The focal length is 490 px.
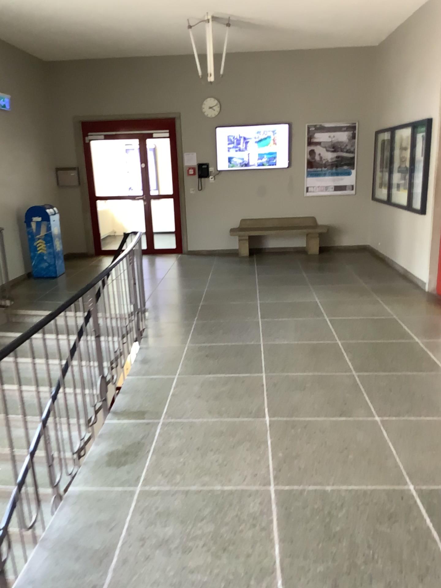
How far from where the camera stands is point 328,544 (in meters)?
2.08

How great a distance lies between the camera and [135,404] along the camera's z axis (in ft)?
11.1

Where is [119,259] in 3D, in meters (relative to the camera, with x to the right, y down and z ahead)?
(-0.83, -0.23, 4.05)

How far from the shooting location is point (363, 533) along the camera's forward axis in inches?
83.9

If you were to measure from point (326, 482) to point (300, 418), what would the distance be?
2.13 ft

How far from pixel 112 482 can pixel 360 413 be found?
1592mm

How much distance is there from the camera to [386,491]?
2.39 meters

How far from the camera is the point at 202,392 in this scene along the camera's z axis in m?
3.52

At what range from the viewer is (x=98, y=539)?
216cm

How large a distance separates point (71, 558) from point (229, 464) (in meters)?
0.93

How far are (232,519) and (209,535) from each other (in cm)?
14

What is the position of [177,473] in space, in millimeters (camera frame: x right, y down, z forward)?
(-229, 996, 2611)

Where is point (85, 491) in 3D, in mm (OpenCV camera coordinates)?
(-686, 1040, 2480)

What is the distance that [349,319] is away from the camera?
492cm

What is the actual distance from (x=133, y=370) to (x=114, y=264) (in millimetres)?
868

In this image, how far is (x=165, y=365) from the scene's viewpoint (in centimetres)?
401

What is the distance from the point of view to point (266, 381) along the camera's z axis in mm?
3654

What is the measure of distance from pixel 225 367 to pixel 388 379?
4.10ft
